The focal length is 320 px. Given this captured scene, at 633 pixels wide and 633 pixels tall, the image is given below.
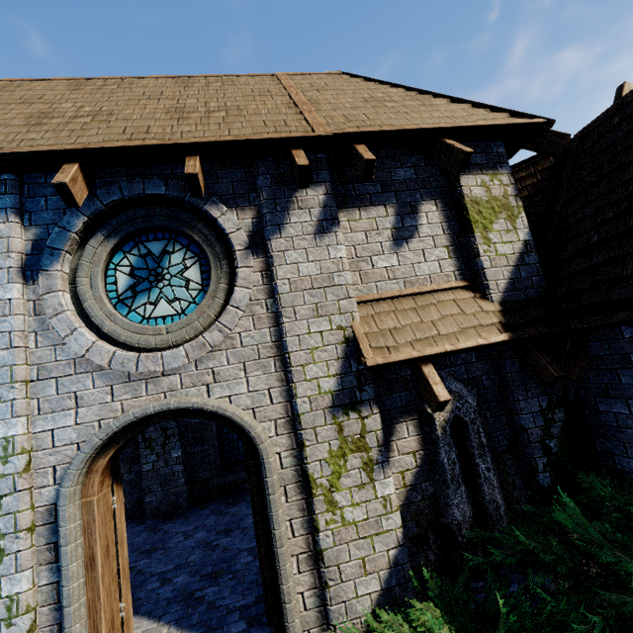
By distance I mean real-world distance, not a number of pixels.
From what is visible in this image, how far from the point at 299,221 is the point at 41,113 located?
13.3ft

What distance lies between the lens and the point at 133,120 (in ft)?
14.8

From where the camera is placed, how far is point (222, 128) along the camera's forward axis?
170 inches

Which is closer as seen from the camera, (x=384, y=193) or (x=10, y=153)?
(x=10, y=153)

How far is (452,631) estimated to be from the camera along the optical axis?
2.66m

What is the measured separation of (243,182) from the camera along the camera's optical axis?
4332 mm

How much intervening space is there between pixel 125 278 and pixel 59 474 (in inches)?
91.4

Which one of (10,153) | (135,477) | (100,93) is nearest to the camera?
(10,153)

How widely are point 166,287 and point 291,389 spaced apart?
2121mm

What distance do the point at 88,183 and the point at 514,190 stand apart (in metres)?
5.87

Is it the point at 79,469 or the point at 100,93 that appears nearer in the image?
the point at 79,469

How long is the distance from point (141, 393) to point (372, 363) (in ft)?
8.82

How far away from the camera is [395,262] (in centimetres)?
455

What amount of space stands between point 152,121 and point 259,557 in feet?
19.6

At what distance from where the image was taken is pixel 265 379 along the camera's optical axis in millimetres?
3896

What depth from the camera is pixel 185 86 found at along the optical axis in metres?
5.88

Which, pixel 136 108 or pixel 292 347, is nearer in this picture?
pixel 292 347

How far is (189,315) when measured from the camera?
13.3ft

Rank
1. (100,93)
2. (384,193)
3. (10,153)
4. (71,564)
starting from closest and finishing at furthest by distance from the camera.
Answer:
(71,564) < (10,153) < (384,193) < (100,93)

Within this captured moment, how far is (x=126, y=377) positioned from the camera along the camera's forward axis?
3.68 meters

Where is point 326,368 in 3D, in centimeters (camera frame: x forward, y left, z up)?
(392, -13, -64)

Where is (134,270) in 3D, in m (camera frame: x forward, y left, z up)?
(4.15, 2.39, 0.60)

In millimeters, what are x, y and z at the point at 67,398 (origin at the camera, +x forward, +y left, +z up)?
(3553, 2792, -916)
